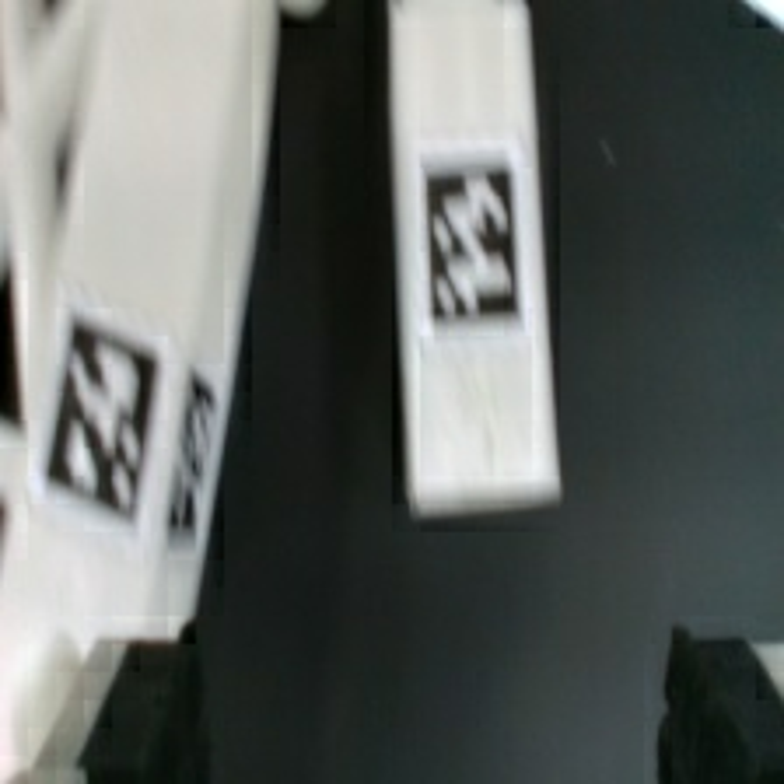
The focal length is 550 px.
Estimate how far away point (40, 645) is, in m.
0.11
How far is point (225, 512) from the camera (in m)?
0.14
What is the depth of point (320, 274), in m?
0.15
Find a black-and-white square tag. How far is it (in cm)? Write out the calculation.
Location: (106, 386)
Opposite edges: (56, 412), (149, 427)
Size in the image = sqrt((149 - 56)^2 + (427 - 412)^2) = 94 px
Actual size ≈ 1.9 cm
Depth = focal length * actual size / size in the image = 550 * 1.9 / 94 = 11.1 cm
